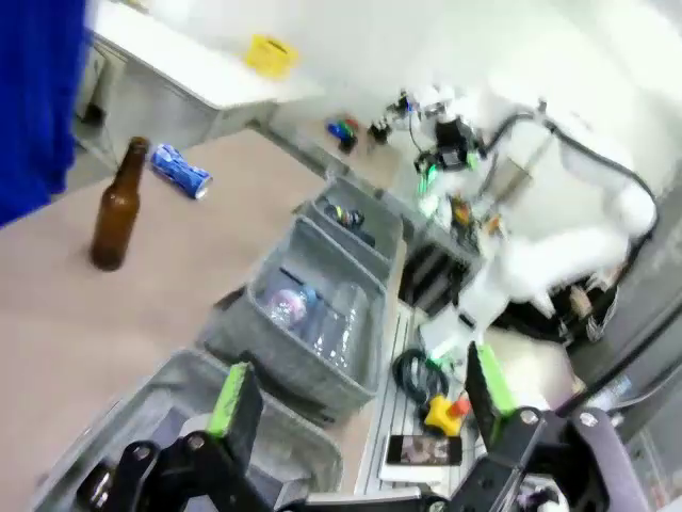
Query: Guess how far the point at (417, 395) is from the lens.
Result: 863 mm
Query: What distance separates the point at (618, 316) from the camera?
Result: 2665 mm
Query: Is the camera closer to the point at (388, 20) than to the point at (352, 386)? Answer yes or no.
Result: no
Query: Checking: how far is the point at (566, 220) from the point at (283, 189)?
Result: 3007 mm
Query: quick check: the point at (66, 395) or the point at (283, 189) closer to cam?
Result: the point at (66, 395)
Query: the camera and the point at (566, 220) more than 2000 mm apart? Answer yes or no.
Result: yes
Query: What distance separates the point at (352, 386) from the point at (66, 395)?
Result: 332 mm
